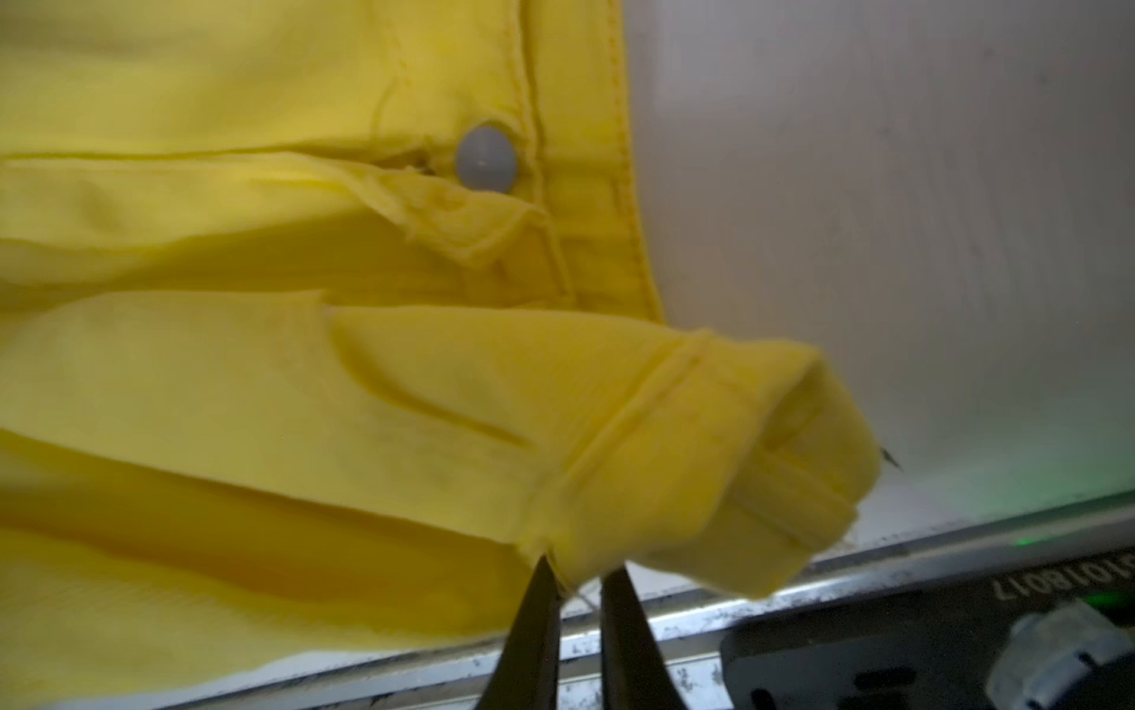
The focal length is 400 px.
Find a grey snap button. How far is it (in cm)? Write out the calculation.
Position in the image: (485, 158)
Opposite edges: (454, 153), (519, 161)
Apparent size = √((519 − 454)² + (161 − 153)²) = 65 px
Actual size ≈ 1.7 cm
Depth = focal length × actual size ÷ apparent size = 400 × 1.7 ÷ 65 = 10.5 cm
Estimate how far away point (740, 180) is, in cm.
10.3
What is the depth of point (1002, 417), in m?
0.103
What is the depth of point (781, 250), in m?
0.105
